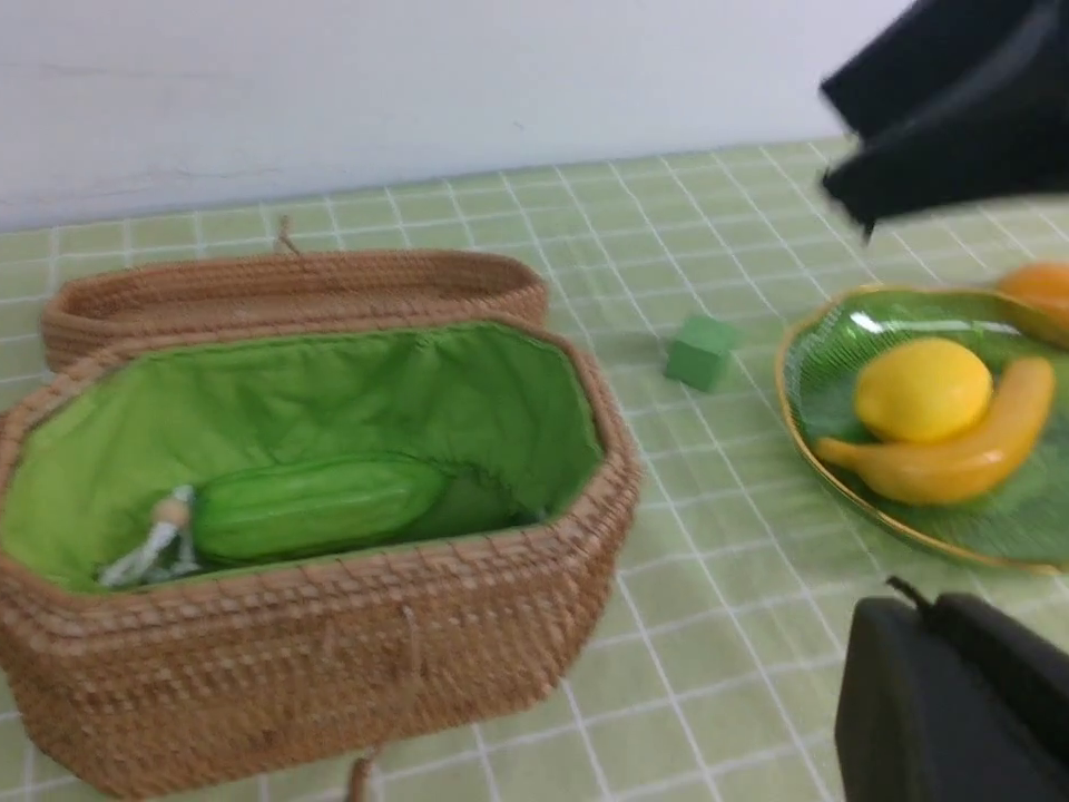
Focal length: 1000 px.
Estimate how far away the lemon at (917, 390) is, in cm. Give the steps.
Physical span ≈ 7.7 cm
Opposite edges: (855, 390), (992, 390)
Span in the image = 992 - 855 = 137 px
Depth = focal length × physical span / span in the image = 1000 × 7.7 / 137 = 56.2 cm
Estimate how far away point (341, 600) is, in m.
0.37
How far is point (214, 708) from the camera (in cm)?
38.2
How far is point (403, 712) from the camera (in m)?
0.43
